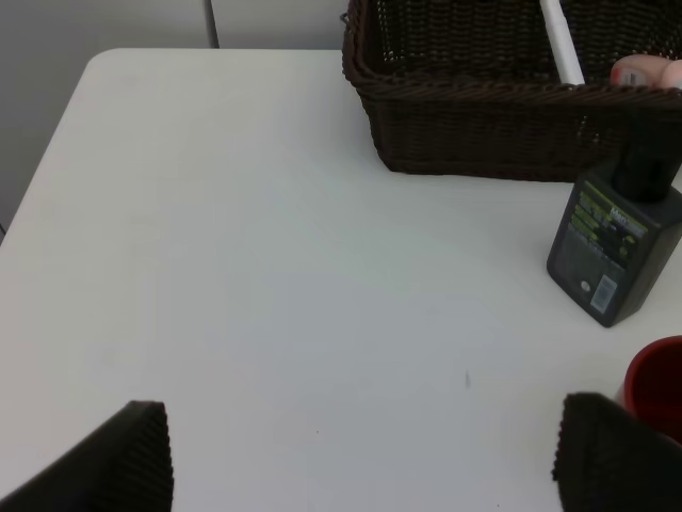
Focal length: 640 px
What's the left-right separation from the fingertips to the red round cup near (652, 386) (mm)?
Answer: 171 millimeters to the right
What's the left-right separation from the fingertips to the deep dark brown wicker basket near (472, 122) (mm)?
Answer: 94 millimeters to the right
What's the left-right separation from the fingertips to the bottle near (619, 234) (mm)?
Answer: 165 millimeters to the right
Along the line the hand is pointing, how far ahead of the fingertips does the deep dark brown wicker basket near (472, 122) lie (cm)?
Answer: 39.2 centimeters
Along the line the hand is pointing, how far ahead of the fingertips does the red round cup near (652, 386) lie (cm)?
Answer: 20.9 centimeters
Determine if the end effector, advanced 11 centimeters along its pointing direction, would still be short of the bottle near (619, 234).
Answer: yes
